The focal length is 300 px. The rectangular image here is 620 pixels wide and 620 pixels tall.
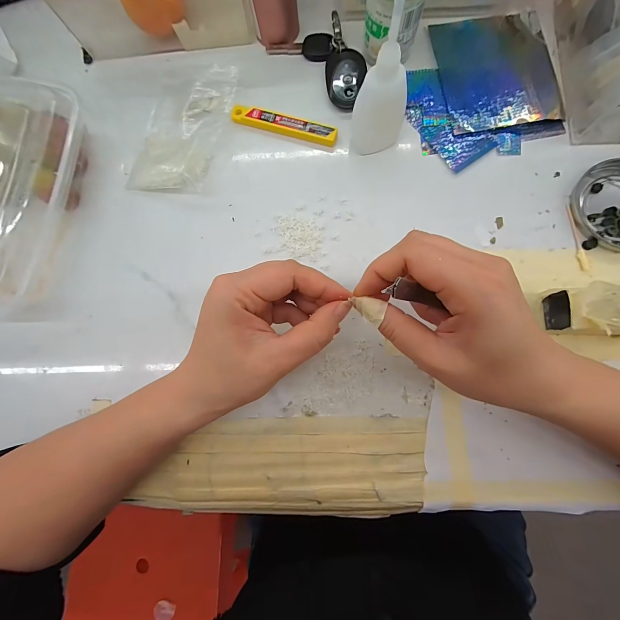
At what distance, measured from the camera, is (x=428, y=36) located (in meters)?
0.286

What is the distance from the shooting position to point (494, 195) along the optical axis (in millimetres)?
259

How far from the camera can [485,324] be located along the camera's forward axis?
0.472ft

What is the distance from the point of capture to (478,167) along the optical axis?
264 mm

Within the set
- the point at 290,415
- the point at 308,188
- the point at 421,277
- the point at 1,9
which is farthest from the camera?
the point at 1,9

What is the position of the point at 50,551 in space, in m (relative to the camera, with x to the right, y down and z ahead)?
(-0.164, 0.153, 0.187)

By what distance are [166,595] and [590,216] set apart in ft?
2.548

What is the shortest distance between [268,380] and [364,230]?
0.160 m

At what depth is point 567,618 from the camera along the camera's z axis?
77.5cm

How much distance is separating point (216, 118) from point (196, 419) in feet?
0.874

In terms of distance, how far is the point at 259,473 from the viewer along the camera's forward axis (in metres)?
0.227

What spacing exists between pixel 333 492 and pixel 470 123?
0.336 metres

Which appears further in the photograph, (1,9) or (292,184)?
(1,9)

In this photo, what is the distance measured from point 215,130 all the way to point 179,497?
0.315m

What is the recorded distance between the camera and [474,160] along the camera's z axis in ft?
0.868

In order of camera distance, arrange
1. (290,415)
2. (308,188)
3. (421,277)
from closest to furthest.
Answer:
1. (421,277)
2. (290,415)
3. (308,188)

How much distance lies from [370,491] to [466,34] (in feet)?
1.404

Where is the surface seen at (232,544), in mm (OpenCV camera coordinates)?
(-134, 406, 512)

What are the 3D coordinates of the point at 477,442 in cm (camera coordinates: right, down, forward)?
(12.8, 10.2, 22.7)

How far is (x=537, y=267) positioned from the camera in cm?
24.5

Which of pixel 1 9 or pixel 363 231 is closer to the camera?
pixel 363 231

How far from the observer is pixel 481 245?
0.252 meters
